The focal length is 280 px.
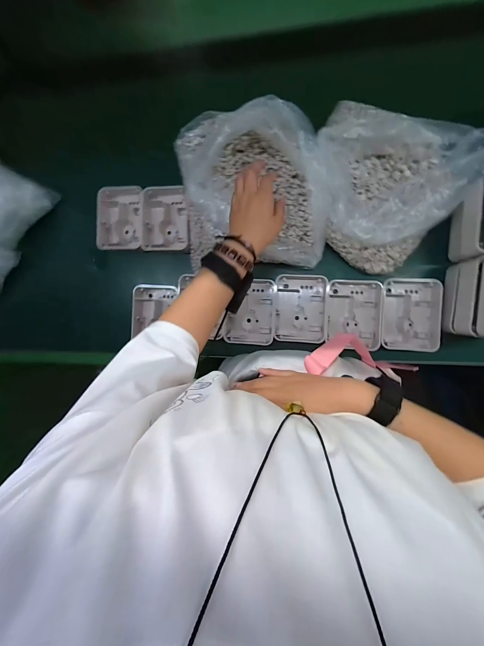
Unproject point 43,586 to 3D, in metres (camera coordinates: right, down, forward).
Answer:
(-0.086, 0.115, 0.127)

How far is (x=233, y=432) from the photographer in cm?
19.6

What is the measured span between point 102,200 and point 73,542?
24.53 inches

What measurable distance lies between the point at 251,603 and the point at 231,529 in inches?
1.14

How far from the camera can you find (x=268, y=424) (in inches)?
8.28

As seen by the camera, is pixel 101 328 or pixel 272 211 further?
pixel 101 328

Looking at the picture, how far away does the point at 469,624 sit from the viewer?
0.443 feet

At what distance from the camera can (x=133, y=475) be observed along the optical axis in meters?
0.172

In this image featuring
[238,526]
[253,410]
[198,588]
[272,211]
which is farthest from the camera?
[272,211]

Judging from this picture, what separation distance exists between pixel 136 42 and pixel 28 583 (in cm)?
107.5

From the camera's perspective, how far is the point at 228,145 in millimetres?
505

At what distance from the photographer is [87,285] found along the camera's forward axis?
2.818ft

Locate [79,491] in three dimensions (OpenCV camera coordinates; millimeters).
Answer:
(-92, 96, 164)

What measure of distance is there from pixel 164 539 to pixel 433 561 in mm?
144

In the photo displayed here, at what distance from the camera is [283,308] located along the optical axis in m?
0.573

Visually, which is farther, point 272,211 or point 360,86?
point 360,86

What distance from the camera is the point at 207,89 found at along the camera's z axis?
0.866m

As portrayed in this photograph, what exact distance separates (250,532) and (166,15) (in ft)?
3.533

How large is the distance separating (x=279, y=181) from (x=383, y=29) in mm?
584

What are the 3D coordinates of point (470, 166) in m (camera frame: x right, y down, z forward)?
(0.355, -0.243, 0.418)

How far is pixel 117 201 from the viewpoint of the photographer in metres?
0.603

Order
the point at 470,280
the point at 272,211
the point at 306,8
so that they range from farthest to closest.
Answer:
the point at 306,8 → the point at 470,280 → the point at 272,211
